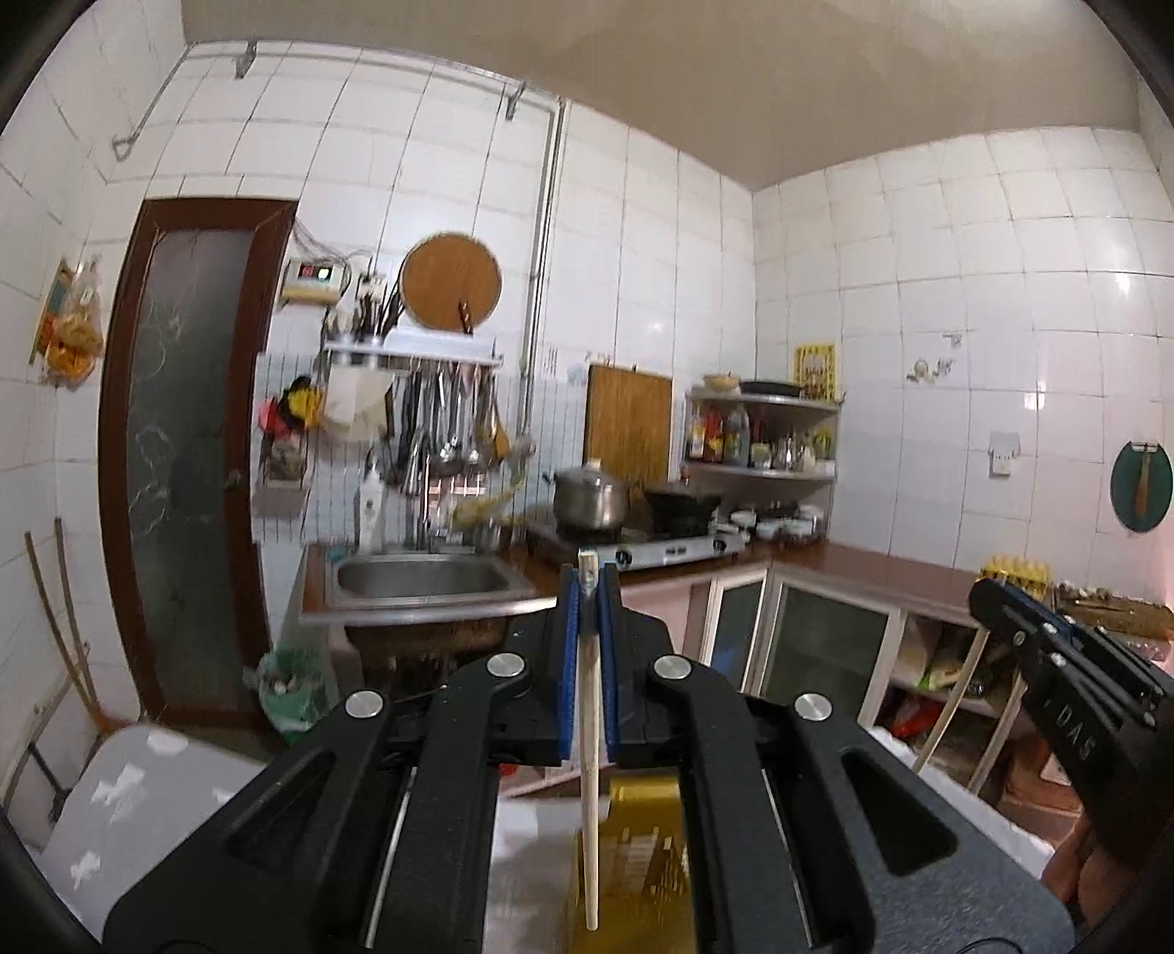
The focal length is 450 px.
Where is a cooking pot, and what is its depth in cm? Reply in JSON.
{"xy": [591, 500], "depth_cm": 134.1}
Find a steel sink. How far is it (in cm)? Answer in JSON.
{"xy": [422, 580], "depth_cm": 110.4}
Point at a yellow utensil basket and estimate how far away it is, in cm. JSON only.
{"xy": [646, 851], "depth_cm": 24.8}
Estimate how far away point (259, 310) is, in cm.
109.2
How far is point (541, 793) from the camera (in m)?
1.111
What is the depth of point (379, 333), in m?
1.267
